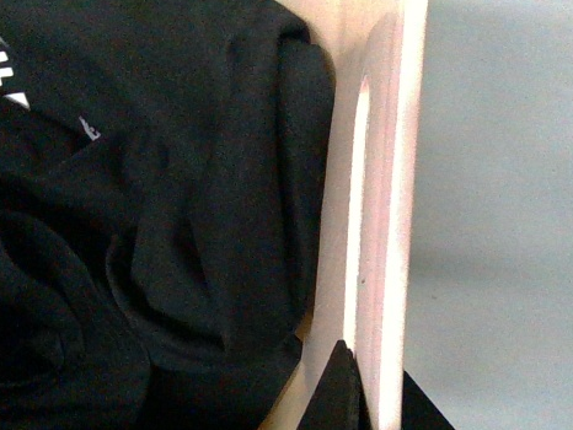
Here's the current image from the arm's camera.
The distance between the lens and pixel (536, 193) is 34 cm.
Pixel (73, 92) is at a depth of 25 cm.
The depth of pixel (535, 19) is 36 cm.
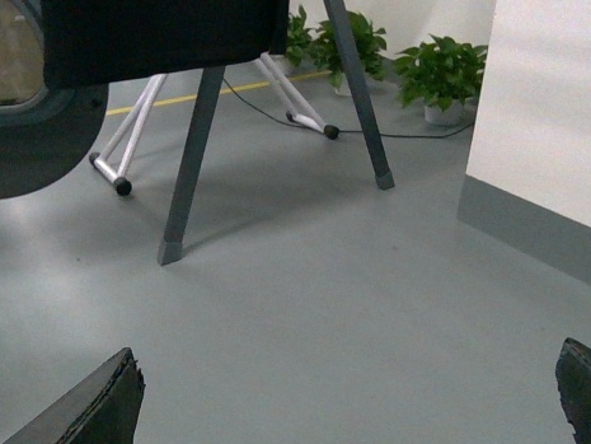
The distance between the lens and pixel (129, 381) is 9 cm.
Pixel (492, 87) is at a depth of 106 cm.
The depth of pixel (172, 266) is 111 cm.
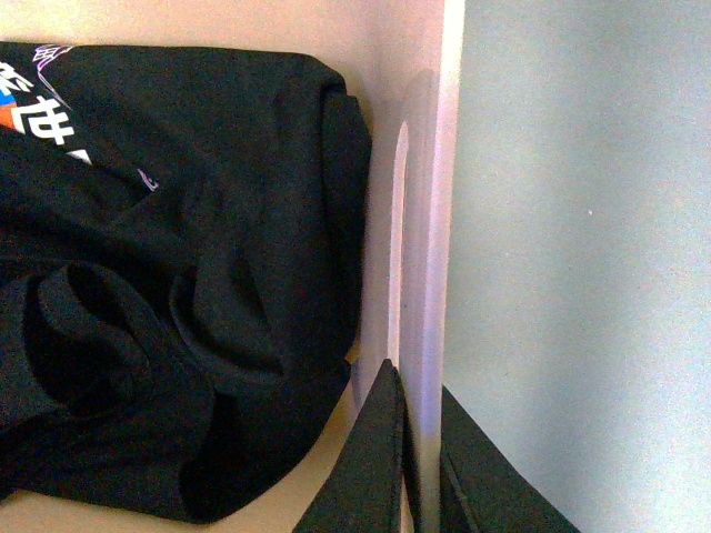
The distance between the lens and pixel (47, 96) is 24 cm.
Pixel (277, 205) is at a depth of 20 cm.
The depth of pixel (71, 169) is 25 cm.
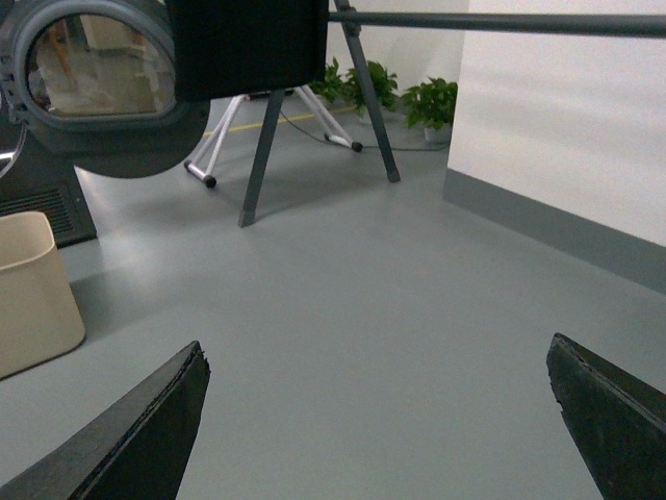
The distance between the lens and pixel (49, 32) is 90 cm.
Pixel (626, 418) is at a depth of 8 cm.
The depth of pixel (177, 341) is 89 cm.
